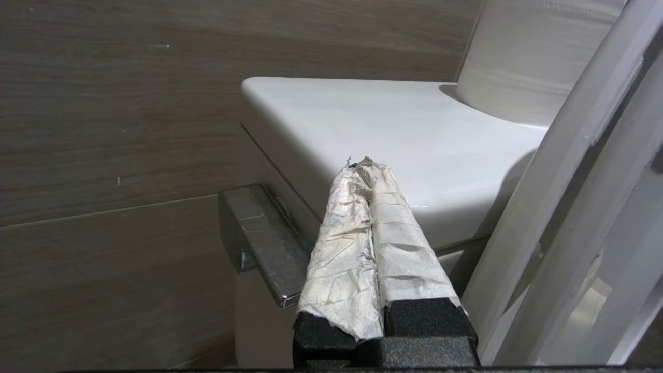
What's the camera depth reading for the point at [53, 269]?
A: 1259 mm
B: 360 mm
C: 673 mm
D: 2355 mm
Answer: B: 360 mm
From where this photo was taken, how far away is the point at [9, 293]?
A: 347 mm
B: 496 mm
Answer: A: 347 mm
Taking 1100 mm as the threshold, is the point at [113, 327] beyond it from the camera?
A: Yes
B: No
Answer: B: No
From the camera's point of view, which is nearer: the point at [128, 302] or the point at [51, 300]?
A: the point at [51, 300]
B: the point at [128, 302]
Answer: A: the point at [51, 300]
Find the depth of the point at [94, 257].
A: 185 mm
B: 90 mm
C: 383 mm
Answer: C: 383 mm
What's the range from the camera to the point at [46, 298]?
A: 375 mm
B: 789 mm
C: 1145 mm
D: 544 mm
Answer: A: 375 mm
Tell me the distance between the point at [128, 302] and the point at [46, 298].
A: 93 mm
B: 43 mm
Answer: A: 93 mm
